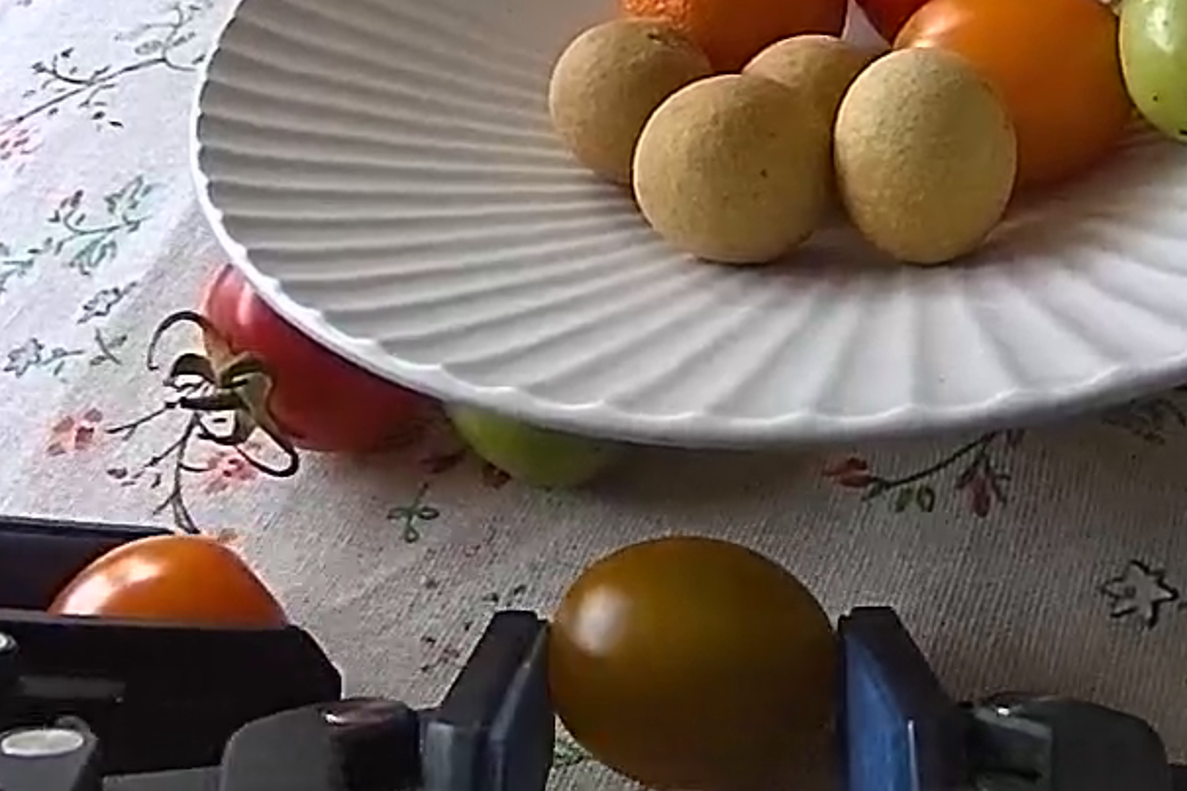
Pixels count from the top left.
(1) Dragging the yellowish fruit seen at column 925, row 148 to the right in the image: toward the centre or away from the centre?
Solution: Away from the centre.
(2) Which vertical edge of the frame is not the closest one to the orange tomato seen at column 1046, row 40, right or left?
Solution: Left.
